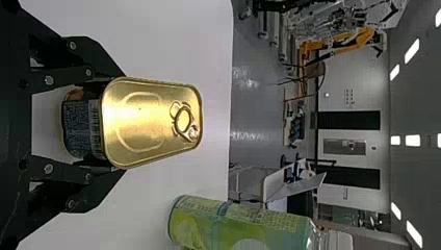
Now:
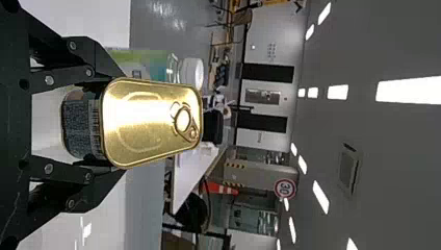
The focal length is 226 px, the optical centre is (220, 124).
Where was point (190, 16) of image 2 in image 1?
[262, 77]
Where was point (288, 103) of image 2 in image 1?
[378, 153]
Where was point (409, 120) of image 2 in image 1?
out of view
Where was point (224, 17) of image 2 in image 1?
[295, 72]
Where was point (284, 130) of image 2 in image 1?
[377, 185]
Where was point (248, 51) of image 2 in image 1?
[321, 100]
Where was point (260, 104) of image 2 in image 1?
[342, 155]
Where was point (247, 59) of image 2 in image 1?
[321, 108]
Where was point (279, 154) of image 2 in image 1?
[374, 215]
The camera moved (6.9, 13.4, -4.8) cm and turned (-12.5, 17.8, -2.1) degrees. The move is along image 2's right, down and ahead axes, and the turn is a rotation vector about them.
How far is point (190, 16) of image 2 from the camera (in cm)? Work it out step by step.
In image 1: (262, 77)
Lens distortion: small
Corrected for the turn = (262, 77) rotated by (12.5, -17.8, 2.1) degrees = (194, 23)
Shift in y = 23 − 16 = 7 px, too small to triangulate
Estimated depth ≈ 320.6 cm
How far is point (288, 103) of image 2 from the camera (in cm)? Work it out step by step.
In image 1: (378, 153)
Lens distortion: small
Corrected for the turn = (378, 153) rotated by (12.5, -17.8, 2.1) degrees = (289, 106)
Shift in y = 106 − 103 = 3 px, too small to triangulate
Estimated depth ≈ 810.3 cm
